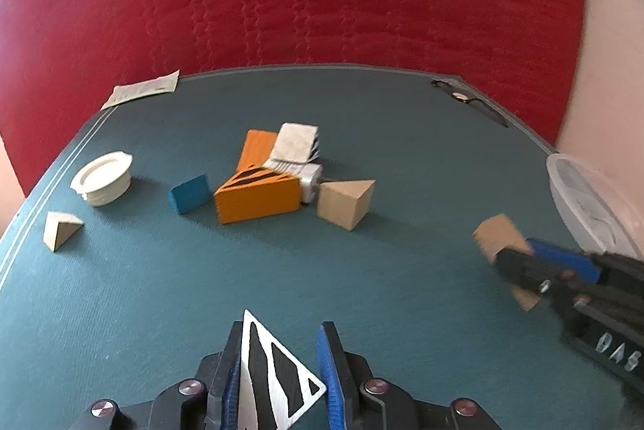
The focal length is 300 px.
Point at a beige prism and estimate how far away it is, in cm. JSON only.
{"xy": [345, 201], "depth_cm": 19.1}
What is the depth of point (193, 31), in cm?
45.3
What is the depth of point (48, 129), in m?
0.525
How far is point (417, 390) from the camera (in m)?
0.130
